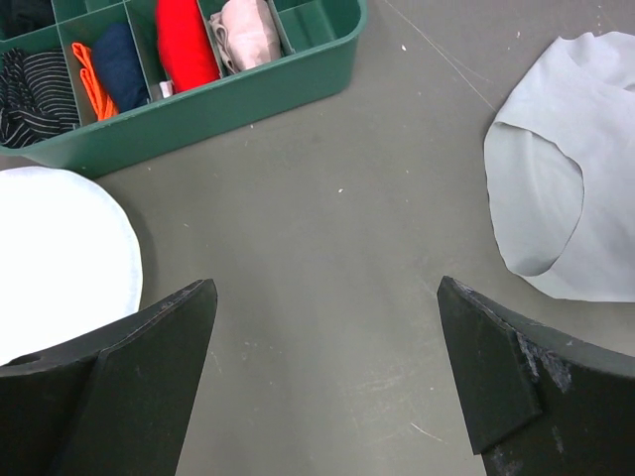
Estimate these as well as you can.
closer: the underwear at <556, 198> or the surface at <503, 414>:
The surface at <503, 414>.
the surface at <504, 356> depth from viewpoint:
93 millimetres.
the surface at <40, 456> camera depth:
64 millimetres.
